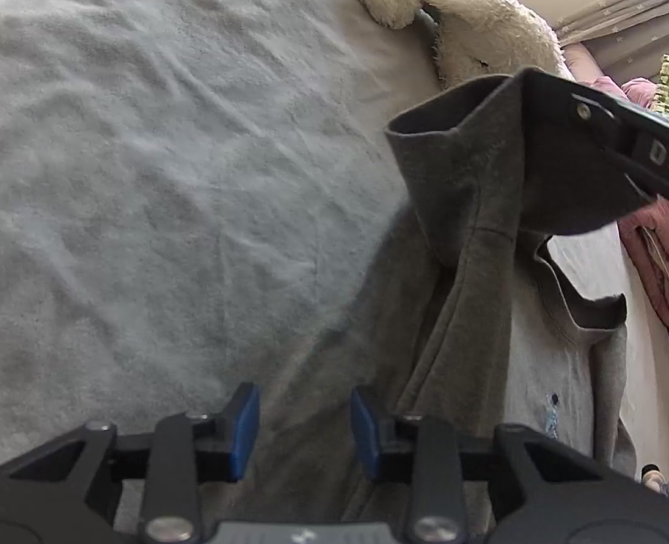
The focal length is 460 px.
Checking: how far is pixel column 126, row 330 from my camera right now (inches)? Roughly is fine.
5
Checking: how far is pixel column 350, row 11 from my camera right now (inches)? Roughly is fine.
13
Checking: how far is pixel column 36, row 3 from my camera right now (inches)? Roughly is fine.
6
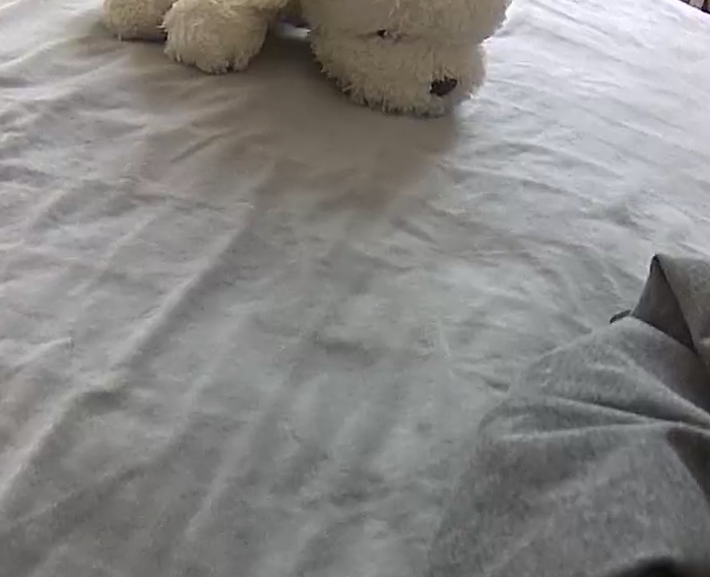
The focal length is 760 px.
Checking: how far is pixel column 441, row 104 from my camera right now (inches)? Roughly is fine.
19
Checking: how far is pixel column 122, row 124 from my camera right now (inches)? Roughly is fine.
15
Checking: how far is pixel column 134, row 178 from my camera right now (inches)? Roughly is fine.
13
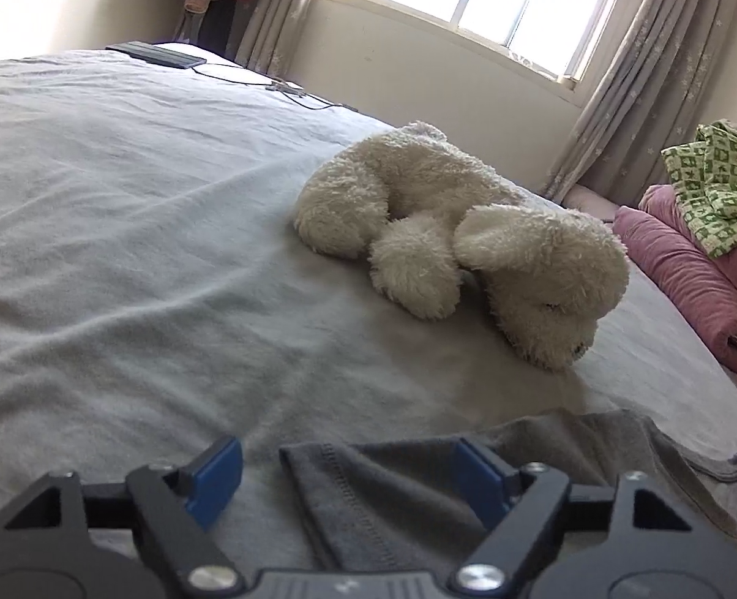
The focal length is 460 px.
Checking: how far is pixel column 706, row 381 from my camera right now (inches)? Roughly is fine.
21
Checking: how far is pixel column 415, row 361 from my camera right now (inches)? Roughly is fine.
10
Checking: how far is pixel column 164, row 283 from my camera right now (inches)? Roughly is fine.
9
